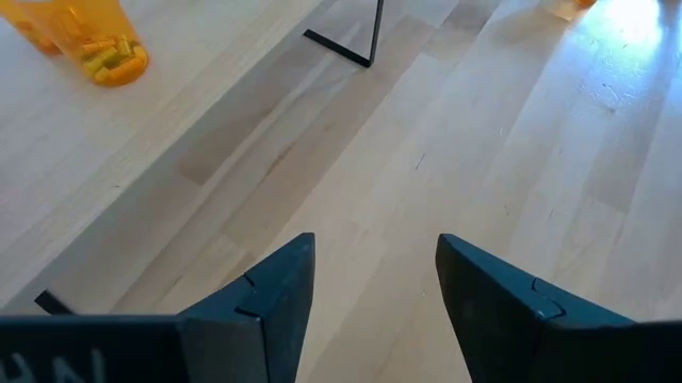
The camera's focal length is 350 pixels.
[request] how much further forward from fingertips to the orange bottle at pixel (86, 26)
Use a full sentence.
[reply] In the pointing direction, the distance still to close between the jaws and the orange bottle at pixel (86, 26) is 0.11 meters.
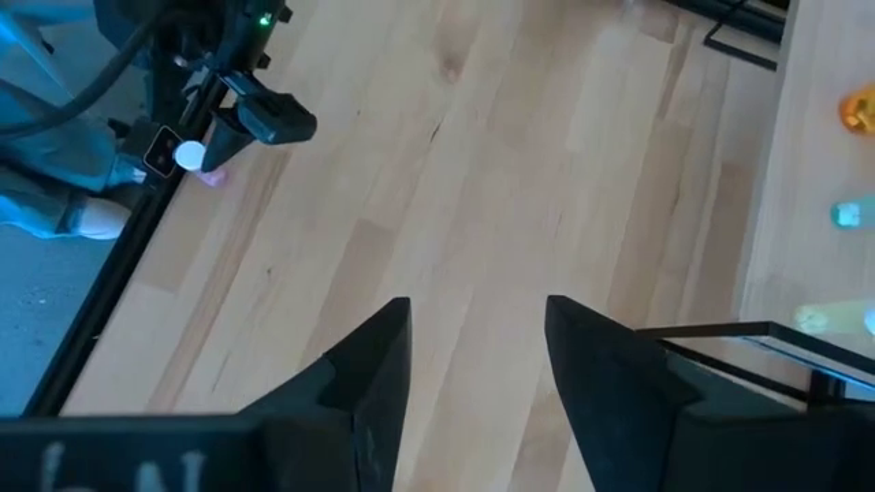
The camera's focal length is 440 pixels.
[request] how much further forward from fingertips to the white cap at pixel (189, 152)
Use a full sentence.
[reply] In the pointing direction, the distance still to close between the jaws and the white cap at pixel (189, 152) is 0.32 meters.
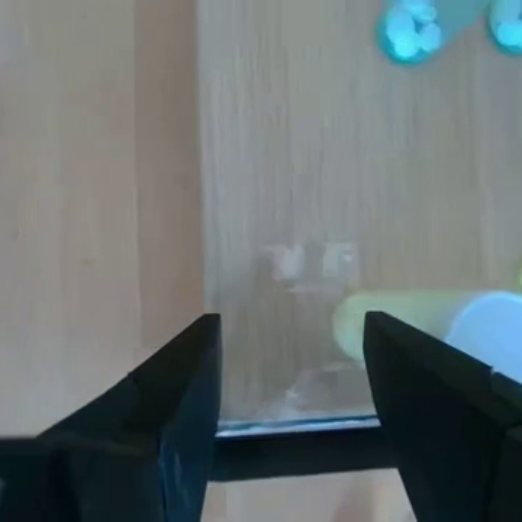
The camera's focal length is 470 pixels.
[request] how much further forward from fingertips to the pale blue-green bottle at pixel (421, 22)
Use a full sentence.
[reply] In the pointing direction, the distance still to close between the jaws and the pale blue-green bottle at pixel (421, 22) is 0.07 meters.
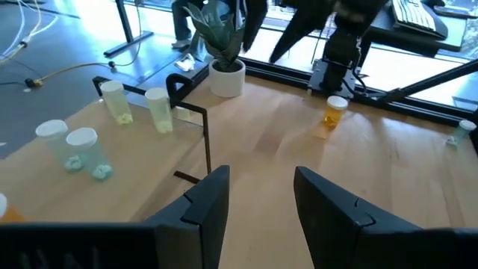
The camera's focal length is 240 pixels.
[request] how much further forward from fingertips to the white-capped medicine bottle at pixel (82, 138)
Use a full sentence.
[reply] In the pointing direction, the distance still to close between the jaws and the white-capped medicine bottle at pixel (82, 138) is 0.14 meters.
